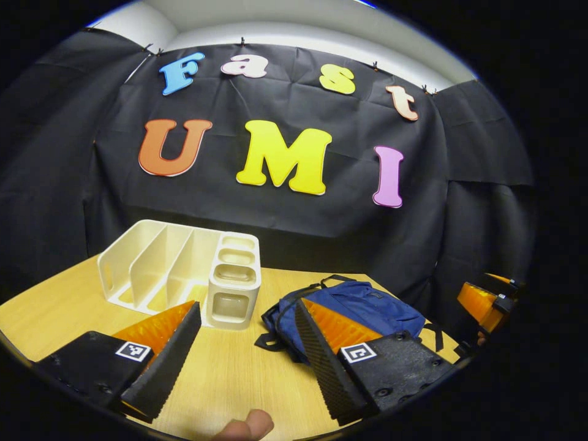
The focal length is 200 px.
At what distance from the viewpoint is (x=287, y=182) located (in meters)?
0.66

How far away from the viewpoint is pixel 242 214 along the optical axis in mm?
625

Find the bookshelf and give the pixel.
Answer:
(182, 273)

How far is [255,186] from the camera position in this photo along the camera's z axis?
24.58 inches

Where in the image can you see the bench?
[66, 306]

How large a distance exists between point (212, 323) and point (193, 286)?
0.17m

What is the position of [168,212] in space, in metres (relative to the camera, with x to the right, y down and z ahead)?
(-0.419, -0.034, 0.552)

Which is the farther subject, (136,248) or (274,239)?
(274,239)

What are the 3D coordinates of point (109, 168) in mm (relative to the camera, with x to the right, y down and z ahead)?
(-674, -234, 454)

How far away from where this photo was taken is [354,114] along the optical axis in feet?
2.13

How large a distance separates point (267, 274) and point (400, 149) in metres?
0.76

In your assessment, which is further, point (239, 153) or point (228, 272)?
point (239, 153)

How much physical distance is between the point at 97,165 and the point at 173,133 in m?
0.37

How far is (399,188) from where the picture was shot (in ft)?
2.34

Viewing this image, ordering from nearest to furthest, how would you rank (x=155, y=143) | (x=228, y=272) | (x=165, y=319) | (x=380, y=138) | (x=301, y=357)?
(x=165, y=319) → (x=301, y=357) → (x=228, y=272) → (x=155, y=143) → (x=380, y=138)

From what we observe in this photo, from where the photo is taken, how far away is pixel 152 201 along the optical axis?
527 millimetres

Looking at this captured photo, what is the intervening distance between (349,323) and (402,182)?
30.94 inches

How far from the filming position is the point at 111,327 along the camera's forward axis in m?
0.18

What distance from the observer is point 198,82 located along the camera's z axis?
50.2 cm
